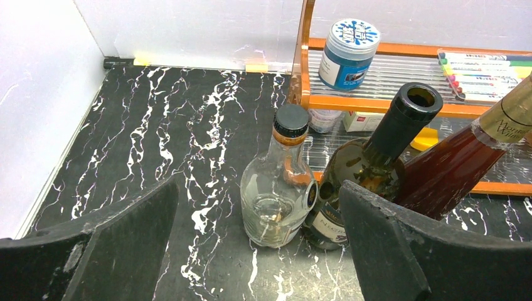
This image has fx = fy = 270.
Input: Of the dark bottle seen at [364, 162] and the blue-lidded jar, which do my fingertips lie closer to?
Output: the dark bottle
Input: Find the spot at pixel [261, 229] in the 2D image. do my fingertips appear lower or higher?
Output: higher
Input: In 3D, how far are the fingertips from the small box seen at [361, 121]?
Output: 0.383 m
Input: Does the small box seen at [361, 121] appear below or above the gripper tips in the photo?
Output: above
